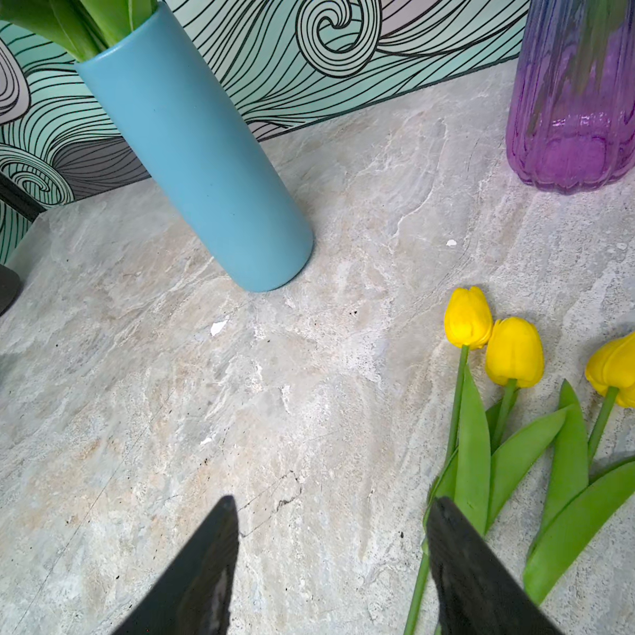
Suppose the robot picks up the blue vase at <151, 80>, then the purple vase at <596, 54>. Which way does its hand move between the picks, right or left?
right
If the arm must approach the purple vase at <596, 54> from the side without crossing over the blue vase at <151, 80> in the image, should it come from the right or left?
right
